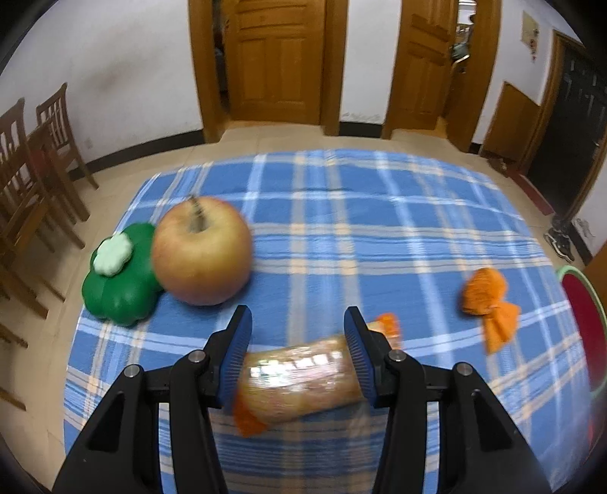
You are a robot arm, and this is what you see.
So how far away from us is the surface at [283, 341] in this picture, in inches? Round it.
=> 5 inches
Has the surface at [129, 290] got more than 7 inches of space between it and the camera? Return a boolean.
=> False
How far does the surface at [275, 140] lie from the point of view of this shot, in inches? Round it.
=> 59 inches
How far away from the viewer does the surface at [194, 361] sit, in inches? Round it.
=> 3 inches
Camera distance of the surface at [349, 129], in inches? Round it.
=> 61 inches
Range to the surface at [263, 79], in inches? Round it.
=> 57 inches
